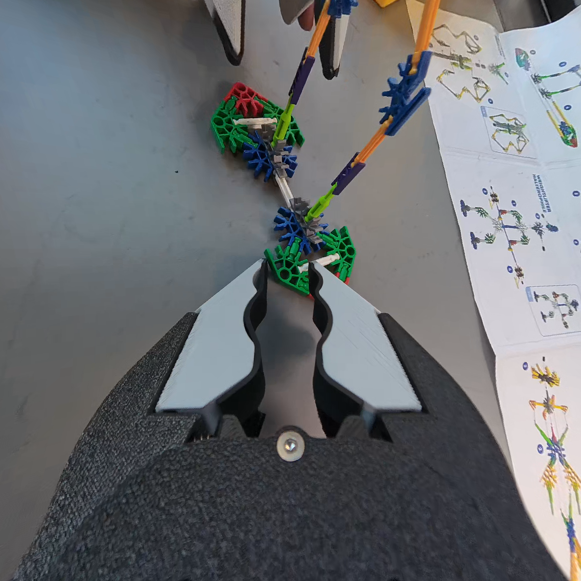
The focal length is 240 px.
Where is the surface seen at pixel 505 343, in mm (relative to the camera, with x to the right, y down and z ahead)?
(177, 43, 201)

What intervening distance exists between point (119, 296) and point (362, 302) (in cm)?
12.5

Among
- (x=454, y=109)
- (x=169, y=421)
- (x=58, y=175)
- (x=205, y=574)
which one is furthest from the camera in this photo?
(x=454, y=109)

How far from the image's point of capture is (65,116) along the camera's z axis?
140mm

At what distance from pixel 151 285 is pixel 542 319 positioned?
31.7 centimetres

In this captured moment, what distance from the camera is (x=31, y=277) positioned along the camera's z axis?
0.12 metres

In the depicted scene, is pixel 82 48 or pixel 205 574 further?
pixel 82 48

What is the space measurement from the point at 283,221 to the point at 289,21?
115 mm

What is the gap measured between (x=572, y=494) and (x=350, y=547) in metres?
0.28

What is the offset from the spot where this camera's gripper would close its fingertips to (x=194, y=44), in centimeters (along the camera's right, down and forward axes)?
(-6.9, -16.2, 2.2)

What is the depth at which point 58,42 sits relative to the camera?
148mm

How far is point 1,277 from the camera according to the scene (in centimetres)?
11.8

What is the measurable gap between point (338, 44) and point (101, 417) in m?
0.17

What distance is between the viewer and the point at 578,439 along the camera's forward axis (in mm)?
202

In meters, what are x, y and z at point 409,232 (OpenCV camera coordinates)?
(0.096, -0.047, 0.197)

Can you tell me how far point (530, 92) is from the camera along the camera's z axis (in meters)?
0.28

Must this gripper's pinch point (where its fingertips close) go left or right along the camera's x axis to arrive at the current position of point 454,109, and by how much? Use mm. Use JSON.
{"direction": "right", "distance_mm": 164}

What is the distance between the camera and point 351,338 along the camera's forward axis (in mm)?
84

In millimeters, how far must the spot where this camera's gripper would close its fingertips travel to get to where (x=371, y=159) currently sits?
125

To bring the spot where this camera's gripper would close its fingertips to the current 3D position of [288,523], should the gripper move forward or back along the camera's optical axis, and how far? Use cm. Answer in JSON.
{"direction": "back", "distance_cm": 11.1}

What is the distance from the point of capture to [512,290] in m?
0.22

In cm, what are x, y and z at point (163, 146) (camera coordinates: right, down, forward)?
(-8.0, -9.1, 15.4)

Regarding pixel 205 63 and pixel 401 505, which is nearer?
pixel 401 505

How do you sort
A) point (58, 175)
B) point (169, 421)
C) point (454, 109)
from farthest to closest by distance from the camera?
point (454, 109) > point (58, 175) > point (169, 421)

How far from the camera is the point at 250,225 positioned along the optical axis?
160 millimetres

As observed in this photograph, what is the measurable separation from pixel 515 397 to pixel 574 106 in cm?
33.6

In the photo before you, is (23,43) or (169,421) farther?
(23,43)
